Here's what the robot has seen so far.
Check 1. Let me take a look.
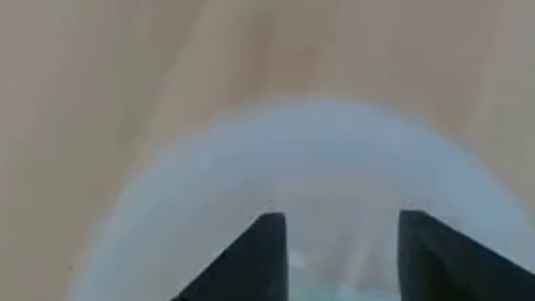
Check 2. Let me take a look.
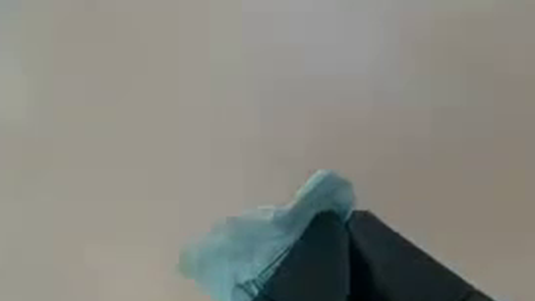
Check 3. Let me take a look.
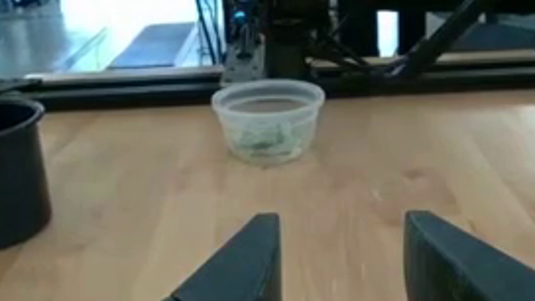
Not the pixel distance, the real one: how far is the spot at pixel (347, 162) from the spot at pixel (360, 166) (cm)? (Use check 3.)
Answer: approximately 1.4 cm
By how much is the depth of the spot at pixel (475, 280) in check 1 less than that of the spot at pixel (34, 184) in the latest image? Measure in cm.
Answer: 40.7 cm
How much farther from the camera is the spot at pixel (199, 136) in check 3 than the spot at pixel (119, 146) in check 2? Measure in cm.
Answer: 47.3 cm
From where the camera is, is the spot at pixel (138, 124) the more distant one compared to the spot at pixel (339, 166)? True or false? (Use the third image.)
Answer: true
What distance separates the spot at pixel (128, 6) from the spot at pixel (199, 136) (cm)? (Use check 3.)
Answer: approximately 445.5 cm
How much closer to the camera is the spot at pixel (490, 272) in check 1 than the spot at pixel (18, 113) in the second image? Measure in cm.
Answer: 11.1 cm
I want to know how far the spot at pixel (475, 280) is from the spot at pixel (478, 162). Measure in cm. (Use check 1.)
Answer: approximately 11.0 cm
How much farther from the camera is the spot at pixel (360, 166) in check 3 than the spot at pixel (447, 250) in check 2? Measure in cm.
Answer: 40.5 cm
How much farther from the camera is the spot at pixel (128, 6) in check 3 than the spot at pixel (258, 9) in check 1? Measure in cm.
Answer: 465.2 cm
